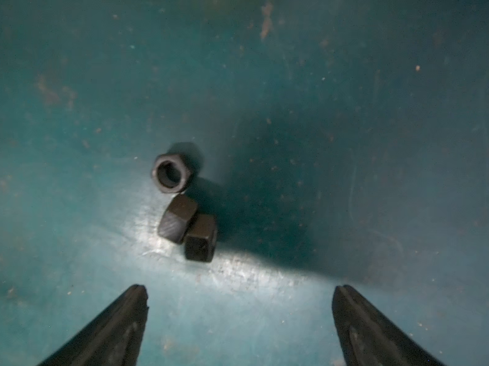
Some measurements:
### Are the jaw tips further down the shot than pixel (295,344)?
no

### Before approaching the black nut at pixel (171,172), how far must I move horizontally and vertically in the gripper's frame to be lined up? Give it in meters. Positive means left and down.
+0.033, -0.044

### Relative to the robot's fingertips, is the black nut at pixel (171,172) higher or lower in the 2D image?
higher

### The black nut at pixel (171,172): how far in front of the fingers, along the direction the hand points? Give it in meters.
0.035

